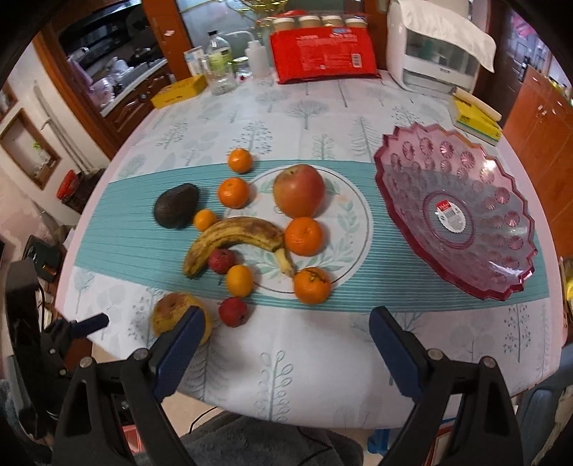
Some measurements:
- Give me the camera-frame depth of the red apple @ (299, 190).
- 25.2 centimeters
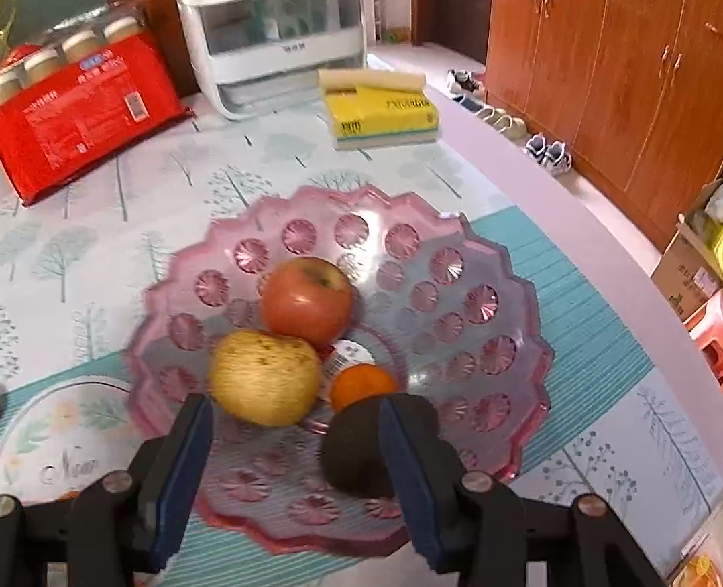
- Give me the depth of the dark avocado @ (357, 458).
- 20.3 centimeters
